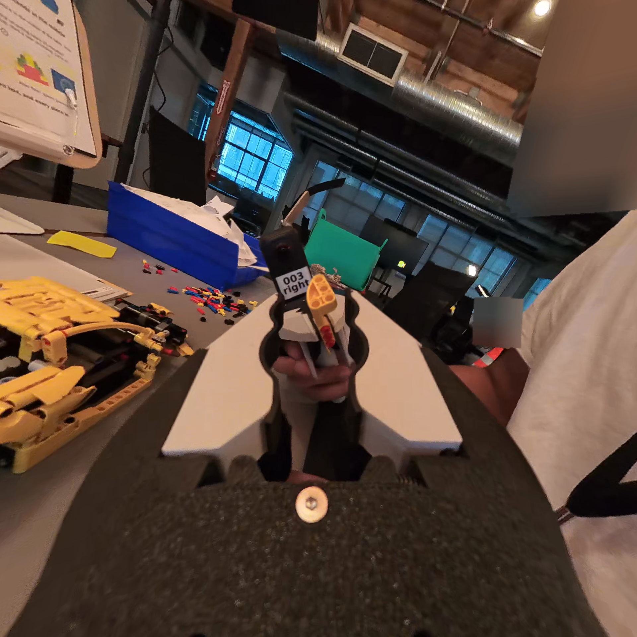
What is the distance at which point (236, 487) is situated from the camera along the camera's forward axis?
0.052m

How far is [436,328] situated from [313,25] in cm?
375.0

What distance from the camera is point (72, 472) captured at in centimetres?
15.9

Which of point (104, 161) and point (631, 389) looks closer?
point (631, 389)

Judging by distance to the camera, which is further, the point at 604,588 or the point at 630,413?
the point at 630,413

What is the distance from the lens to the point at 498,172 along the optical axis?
14.014ft

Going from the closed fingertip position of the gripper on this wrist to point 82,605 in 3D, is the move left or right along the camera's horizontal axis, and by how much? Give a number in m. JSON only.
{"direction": "left", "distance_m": 0.034}

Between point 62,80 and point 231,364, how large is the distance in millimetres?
563

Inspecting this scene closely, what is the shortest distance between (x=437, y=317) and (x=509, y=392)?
86.5 centimetres

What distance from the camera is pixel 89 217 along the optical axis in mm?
592

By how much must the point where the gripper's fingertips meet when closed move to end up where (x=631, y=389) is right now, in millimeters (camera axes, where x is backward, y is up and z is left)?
(-40, -66, -225)

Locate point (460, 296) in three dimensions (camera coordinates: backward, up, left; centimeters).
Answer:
(-111.8, 9.1, -59.2)

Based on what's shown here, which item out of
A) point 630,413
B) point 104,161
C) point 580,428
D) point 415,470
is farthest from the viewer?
point 104,161

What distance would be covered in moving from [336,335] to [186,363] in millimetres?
145

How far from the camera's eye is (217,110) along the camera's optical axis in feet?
12.579

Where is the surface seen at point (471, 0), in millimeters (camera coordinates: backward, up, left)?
(-2588, 3083, -1480)

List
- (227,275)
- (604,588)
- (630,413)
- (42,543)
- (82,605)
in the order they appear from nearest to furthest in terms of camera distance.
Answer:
(82,605)
(42,543)
(604,588)
(630,413)
(227,275)

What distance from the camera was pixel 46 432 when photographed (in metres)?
0.151

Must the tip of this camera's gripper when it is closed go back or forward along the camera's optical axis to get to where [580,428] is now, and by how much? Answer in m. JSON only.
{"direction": "forward", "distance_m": 0.058}

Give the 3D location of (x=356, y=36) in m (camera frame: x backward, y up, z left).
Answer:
(-2.801, 2.950, -0.398)

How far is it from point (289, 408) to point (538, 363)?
0.867ft

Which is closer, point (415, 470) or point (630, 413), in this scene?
point (415, 470)

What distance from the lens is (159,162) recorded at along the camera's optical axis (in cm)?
119.7

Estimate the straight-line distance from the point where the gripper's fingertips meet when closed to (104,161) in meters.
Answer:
5.237

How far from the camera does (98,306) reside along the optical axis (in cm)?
20.1

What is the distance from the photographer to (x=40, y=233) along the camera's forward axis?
411 mm

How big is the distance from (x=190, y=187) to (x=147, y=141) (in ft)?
12.586
